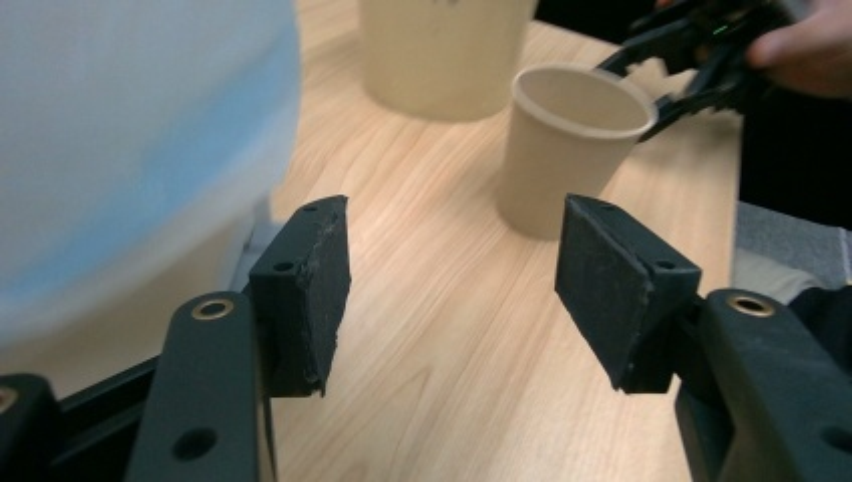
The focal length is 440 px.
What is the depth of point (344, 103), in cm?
35.7
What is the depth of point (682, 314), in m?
0.077
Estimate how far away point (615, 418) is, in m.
0.193
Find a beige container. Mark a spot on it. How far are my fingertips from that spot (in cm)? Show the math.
Where the fingertips would meet: at (465, 266), depth ≈ 11.2 cm
Beige container: at (583, 115), depth ≈ 25.9 cm
Forward = object depth − fingertip depth = 25.9 − 11.2 = 14.7 cm
Right of the fingertips ≈ 8.5 cm
Down from the fingertips ≈ -8.1 cm
Distance = √(forward² + right² + down²) = √(14.7² + 8.5² + (-8.1)²) = 18.8 cm
